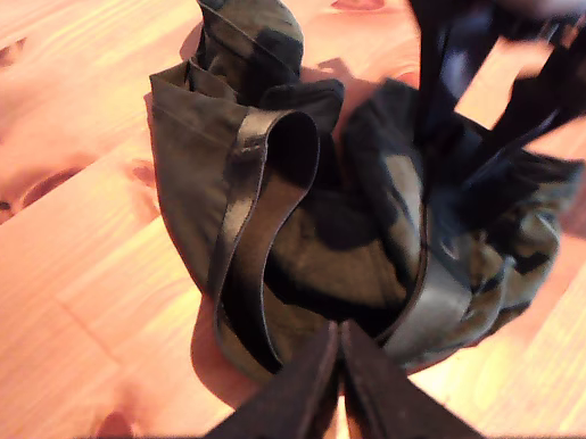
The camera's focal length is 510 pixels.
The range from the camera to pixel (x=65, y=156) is eleven inches.
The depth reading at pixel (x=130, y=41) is thirteen inches.
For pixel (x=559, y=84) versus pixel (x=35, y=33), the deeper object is pixel (x=35, y=33).
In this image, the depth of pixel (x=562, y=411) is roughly ten inches.
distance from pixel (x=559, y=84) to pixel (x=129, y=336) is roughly nine inches
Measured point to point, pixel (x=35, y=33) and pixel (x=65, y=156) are four inches apart.
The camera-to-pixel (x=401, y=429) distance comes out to three inches.
